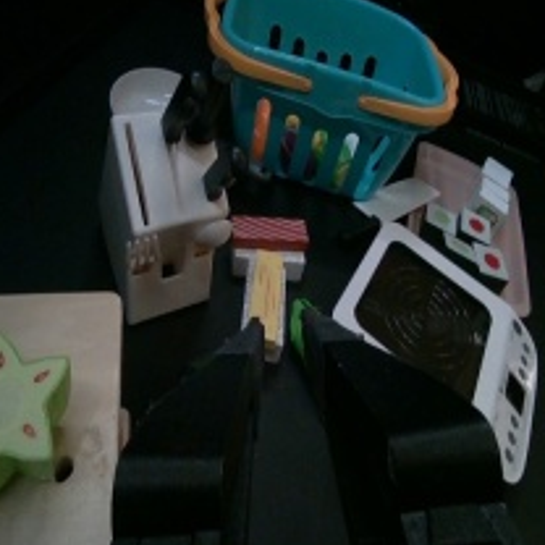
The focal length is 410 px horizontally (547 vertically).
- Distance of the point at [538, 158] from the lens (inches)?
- 25.9 in or so.
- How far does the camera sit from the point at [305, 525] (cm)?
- 29.7 cm from the camera.
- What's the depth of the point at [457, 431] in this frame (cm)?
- About 6.1 cm.
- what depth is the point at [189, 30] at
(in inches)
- It's 24.9 in away.
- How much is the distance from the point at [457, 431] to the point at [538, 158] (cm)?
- Around 73.9 cm.
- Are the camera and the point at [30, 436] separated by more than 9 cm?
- yep
